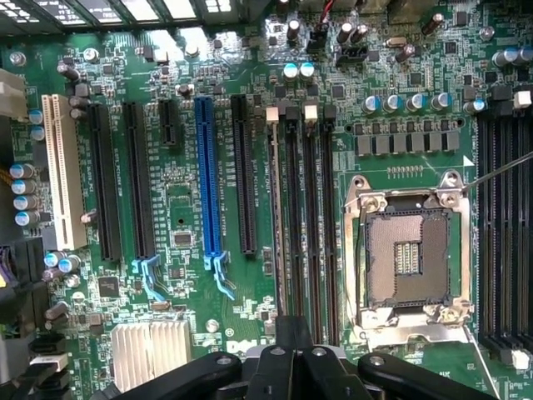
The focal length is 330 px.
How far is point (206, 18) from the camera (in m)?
0.182
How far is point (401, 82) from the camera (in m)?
0.192
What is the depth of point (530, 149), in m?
0.193
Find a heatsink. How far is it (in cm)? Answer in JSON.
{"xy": [148, 349], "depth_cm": 19.4}
